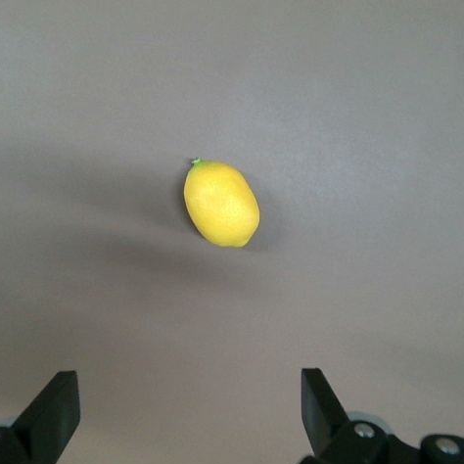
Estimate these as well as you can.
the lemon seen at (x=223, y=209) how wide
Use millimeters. I'd put it at 66 mm.
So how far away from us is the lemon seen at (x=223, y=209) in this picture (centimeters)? 34.1 cm.
